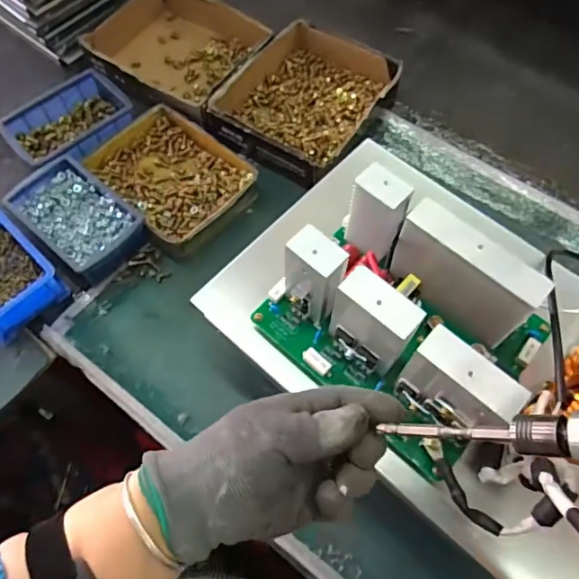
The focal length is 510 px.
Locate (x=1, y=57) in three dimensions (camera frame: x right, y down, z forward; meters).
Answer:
(-0.423, -0.340, 0.751)

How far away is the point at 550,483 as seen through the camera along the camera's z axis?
288 mm

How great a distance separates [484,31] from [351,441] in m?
0.90

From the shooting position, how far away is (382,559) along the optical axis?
0.46 meters

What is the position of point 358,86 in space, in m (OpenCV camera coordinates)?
(0.094, -0.276, 0.697)

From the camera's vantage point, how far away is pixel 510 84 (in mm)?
718

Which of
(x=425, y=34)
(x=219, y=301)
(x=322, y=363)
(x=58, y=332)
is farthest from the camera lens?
(x=425, y=34)

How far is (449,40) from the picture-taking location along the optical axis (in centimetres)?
76.0

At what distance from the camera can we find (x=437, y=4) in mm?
907

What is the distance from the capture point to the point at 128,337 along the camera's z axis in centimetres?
55.1

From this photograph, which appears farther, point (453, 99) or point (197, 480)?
point (453, 99)

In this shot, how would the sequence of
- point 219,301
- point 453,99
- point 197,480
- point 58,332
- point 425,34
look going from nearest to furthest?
point 197,480, point 219,301, point 58,332, point 453,99, point 425,34

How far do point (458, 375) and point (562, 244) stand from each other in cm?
36.6

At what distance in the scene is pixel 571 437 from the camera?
8.24 inches

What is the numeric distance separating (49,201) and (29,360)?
187 millimetres

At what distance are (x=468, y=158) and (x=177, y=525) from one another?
0.56 metres

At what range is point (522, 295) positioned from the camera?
0.34 meters

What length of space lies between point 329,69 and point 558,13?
45.9 cm

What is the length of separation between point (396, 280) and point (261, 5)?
2.401 feet

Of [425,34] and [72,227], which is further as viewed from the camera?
[425,34]

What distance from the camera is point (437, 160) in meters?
0.66

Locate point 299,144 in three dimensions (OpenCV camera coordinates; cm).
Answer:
(1.3, -18.6, 65.6)
